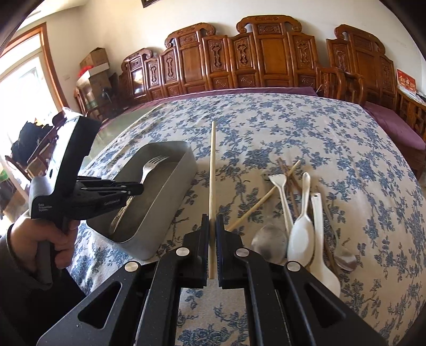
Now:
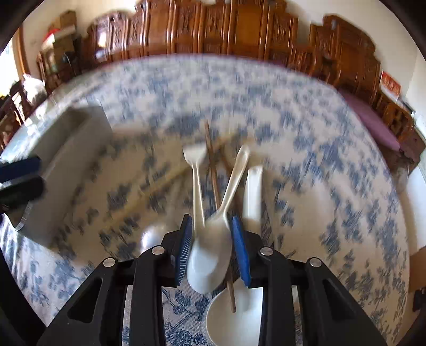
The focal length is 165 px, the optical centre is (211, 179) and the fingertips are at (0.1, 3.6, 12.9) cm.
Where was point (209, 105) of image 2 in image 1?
[271, 140]
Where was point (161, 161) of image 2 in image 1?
[249, 186]
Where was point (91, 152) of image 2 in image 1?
[185, 181]
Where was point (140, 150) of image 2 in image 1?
[228, 178]
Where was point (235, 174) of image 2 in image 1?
[305, 190]
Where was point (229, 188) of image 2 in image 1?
[303, 200]
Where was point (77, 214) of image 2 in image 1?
[179, 230]
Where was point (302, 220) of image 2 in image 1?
[350, 218]
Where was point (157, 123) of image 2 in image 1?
[234, 156]
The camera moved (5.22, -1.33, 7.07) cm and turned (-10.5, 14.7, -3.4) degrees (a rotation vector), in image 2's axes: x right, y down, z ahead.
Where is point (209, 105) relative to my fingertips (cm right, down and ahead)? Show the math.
Same point in image 1: (271, 140)
Lens distortion: too large to triangulate
Depth by eye: about 26.0 cm
Right of the camera: about -0.3 cm
Down from the camera: about -12.6 cm
From the fingertips = (right, down, depth) - fingertips = (-0.3, -12.6, 26.0) - (0.1, 3.6, 12.9) = (-0.4, -16.2, 13.1) cm
If I closed now, would that point be between the fingertips? no
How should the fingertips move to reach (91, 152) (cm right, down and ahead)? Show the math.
Same point in image 1: (185, 181)
Lens distortion: too large to triangulate
Depth by eye: about 17.2 cm
Right of the camera: about -16.0 cm
Down from the camera: about -3.6 cm
From the fingertips = (right, down, depth) - fingertips = (-16.0, -3.6, 17.2) - (0.1, 3.6, 12.9) = (-16.1, -7.2, 4.3) cm
If I closed now, would that point be between the fingertips? no
